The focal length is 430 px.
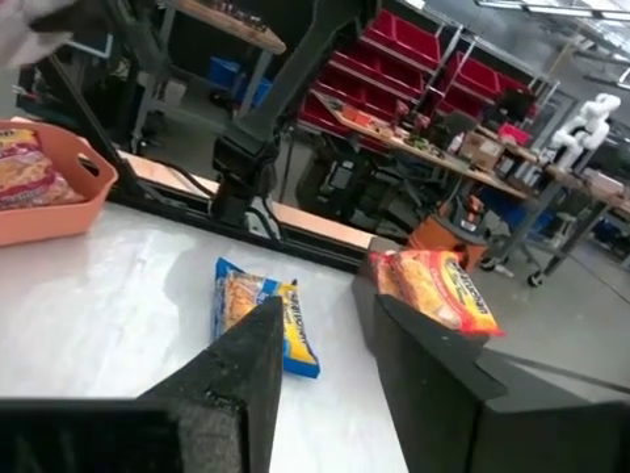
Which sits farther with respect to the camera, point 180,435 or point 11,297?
point 11,297

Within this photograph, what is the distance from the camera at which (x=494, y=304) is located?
3.03 meters

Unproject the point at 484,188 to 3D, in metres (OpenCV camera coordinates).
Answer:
(1.378, -0.391, 3.562)

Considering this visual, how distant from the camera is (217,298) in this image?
0.48m

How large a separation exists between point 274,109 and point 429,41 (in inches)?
160.00

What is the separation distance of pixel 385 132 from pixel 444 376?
10.270 ft

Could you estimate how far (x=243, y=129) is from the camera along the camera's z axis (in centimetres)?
56.9

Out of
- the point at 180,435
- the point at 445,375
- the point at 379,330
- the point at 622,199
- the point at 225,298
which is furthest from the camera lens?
the point at 622,199

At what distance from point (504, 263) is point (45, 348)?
13.015ft

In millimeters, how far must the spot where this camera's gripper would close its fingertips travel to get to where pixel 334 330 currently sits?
449

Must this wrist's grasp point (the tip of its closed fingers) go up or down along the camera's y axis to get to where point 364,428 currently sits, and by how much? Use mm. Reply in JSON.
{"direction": "down", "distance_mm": 174}

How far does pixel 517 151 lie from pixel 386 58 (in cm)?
148.2

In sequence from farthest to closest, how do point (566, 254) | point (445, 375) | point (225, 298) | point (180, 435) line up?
point (566, 254)
point (225, 298)
point (445, 375)
point (180, 435)

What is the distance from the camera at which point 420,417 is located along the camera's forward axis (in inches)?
3.09

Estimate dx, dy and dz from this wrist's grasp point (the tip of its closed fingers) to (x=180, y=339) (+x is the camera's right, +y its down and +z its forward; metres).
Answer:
(-0.138, 0.084, 0.306)

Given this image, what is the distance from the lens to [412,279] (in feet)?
1.80

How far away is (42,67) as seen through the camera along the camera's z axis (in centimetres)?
47.0

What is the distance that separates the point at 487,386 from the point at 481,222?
3.03 m

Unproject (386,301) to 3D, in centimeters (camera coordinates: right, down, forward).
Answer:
(1.7, 1.5, 10.2)

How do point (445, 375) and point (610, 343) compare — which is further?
point (610, 343)

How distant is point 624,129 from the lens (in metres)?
4.62

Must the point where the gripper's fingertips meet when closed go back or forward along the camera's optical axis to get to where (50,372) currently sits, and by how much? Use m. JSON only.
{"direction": "forward", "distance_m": 0.214}

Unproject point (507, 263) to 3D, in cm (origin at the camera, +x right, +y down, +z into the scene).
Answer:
(168.8, 23.8, 386.3)

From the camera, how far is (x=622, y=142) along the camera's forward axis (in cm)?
456.1

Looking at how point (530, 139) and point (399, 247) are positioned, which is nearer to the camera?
point (399, 247)

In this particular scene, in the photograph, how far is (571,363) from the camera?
2748mm

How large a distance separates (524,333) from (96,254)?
2938 mm
